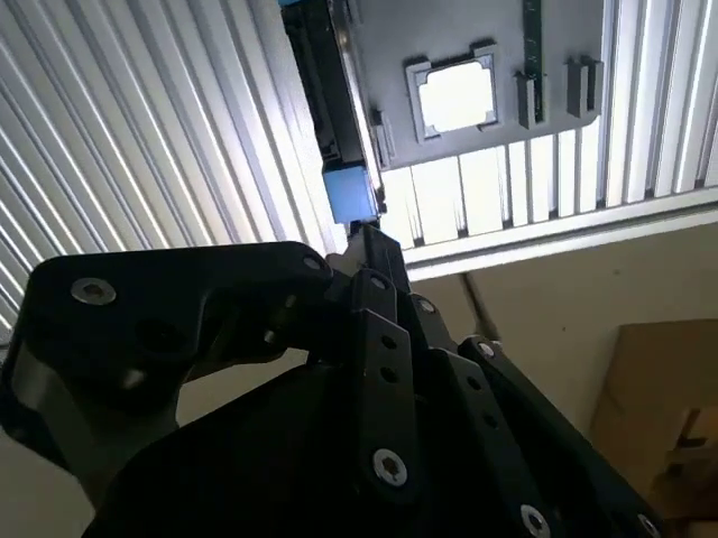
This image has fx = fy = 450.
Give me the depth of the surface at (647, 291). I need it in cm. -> 137 cm, roughly.
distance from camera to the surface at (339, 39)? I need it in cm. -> Close to 18 cm.
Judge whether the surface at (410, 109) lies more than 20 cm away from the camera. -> Yes
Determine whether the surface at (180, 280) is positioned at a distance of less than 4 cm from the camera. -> No
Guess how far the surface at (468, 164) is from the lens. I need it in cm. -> It's about 36 cm away.
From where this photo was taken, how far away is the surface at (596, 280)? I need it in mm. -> Maybe 1351 mm.
